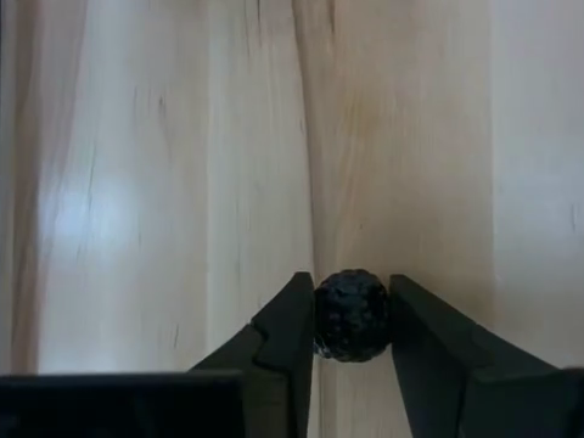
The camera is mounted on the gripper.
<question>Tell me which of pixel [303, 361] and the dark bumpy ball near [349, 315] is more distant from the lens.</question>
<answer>the dark bumpy ball near [349, 315]</answer>
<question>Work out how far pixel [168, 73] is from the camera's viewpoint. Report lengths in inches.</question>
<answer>5 in</answer>
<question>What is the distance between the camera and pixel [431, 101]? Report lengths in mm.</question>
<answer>112 mm</answer>
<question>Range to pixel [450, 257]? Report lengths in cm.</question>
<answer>11 cm</answer>
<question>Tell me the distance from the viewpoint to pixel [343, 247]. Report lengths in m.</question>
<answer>0.12 m</answer>
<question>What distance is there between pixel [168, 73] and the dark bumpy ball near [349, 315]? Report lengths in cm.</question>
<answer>10 cm</answer>
